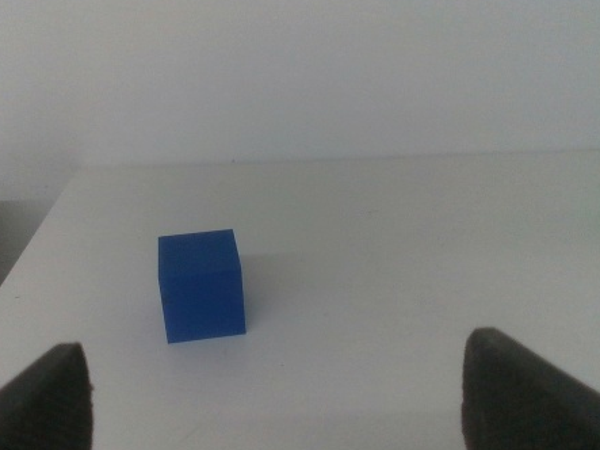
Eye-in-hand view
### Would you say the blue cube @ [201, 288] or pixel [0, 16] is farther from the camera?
Pixel [0, 16] sits farther back.

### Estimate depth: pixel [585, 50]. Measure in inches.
I'd estimate 23.3 in.

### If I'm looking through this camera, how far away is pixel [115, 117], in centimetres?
The depth is 61.6 cm.

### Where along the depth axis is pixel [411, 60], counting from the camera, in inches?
Approximately 23.3 in.

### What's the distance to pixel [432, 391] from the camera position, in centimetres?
About 34.0 cm from the camera.

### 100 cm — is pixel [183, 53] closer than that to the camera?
Yes.

